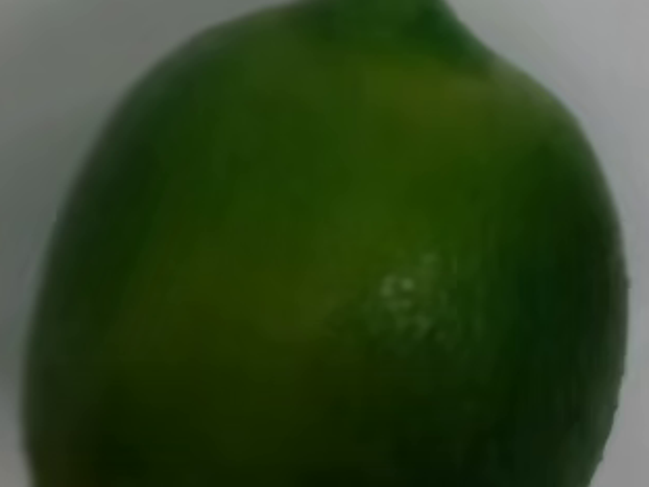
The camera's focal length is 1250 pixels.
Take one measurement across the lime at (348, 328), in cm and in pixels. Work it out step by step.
Physical size ≈ 6.5 cm
Opposite edges: (32, 328), (625, 328)
Size in pixels = 625 - 32 = 593 px
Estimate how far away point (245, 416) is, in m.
0.118
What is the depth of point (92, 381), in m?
0.125
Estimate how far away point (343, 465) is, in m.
0.118
